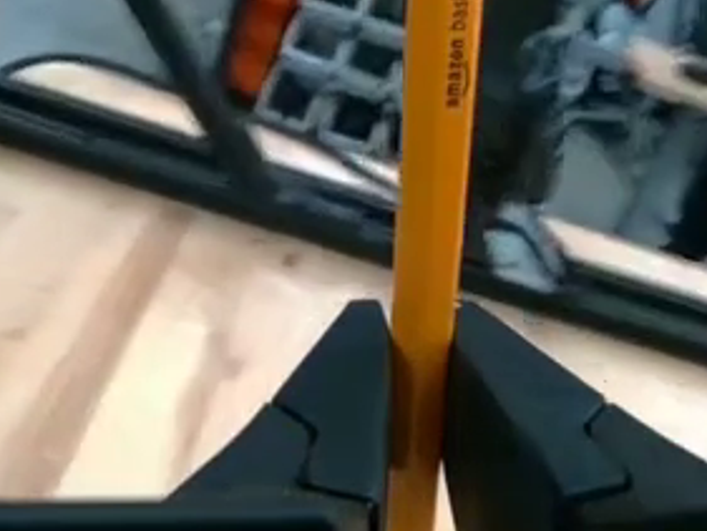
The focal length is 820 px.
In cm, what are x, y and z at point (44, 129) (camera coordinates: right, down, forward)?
(-20.6, -9.0, 52.4)

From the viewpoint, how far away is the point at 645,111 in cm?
378.1

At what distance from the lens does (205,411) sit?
381 millimetres

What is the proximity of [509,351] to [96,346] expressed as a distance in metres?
0.338

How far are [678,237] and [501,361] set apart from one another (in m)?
2.731

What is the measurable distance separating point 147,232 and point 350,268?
0.441 ft

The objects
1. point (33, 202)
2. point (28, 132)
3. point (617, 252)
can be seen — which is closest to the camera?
point (33, 202)

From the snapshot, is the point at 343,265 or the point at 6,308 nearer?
the point at 6,308

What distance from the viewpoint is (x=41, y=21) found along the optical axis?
269.8 cm

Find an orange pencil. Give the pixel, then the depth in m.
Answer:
[436,117], 0.079 m

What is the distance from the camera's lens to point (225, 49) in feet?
7.654

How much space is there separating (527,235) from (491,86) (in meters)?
0.129

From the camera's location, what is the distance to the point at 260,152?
0.535m

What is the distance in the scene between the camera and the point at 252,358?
42.7 centimetres

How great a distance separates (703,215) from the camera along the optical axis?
2556 millimetres

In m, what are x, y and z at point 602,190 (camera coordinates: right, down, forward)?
(0.977, -0.303, 3.210)

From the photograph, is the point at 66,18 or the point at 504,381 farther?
the point at 66,18

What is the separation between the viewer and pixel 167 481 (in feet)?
1.115
